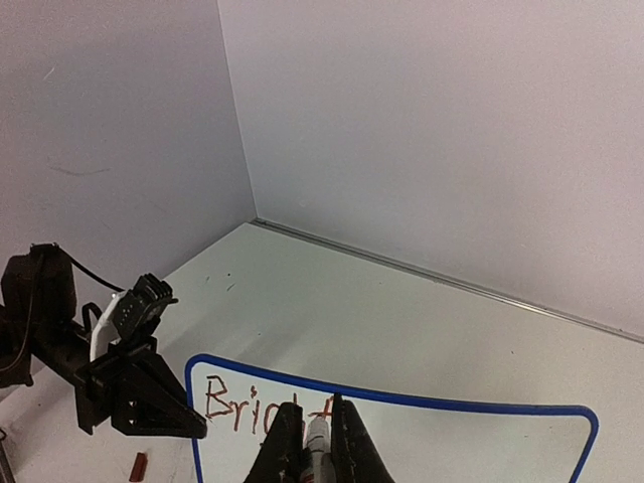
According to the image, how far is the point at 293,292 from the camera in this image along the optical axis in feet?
1.973

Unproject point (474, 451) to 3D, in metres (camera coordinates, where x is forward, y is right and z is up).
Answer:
(0.186, 0.107, -0.139)

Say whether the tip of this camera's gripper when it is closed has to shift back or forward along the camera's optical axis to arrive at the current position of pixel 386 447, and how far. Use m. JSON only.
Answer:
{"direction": "forward", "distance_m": 0.109}

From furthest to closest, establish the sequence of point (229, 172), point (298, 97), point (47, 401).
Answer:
point (229, 172)
point (298, 97)
point (47, 401)

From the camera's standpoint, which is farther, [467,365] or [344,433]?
[467,365]

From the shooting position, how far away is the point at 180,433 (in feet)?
0.786

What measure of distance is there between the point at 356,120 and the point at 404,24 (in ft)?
0.605

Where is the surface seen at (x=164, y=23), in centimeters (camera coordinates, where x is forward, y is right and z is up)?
(52.3, -28.2, 41.3)

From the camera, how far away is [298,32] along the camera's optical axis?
52.9cm

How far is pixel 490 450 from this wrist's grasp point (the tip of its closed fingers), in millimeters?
169

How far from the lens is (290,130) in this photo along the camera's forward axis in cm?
66.0

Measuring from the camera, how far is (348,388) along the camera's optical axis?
0.685 ft

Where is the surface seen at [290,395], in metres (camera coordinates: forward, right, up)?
(0.221, -0.016, -0.104)

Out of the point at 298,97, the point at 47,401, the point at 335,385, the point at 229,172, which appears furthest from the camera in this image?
the point at 229,172

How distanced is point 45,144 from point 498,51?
68.5cm

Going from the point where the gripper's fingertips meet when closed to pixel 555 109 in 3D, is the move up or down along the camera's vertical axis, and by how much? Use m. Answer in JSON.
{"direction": "up", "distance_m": 0.225}

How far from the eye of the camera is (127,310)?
9.09 inches

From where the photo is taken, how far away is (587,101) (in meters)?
0.320

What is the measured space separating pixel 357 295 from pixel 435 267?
160mm

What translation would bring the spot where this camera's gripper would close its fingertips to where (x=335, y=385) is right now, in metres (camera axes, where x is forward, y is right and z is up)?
(0.120, 0.012, -0.042)

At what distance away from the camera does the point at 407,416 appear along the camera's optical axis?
0.197 metres

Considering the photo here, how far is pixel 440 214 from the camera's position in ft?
1.817

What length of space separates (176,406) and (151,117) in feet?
1.738

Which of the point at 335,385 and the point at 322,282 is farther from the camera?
the point at 322,282

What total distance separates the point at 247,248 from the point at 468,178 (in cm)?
46.7

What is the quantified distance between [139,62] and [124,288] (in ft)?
1.424

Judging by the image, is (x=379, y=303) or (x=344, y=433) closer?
(x=344, y=433)
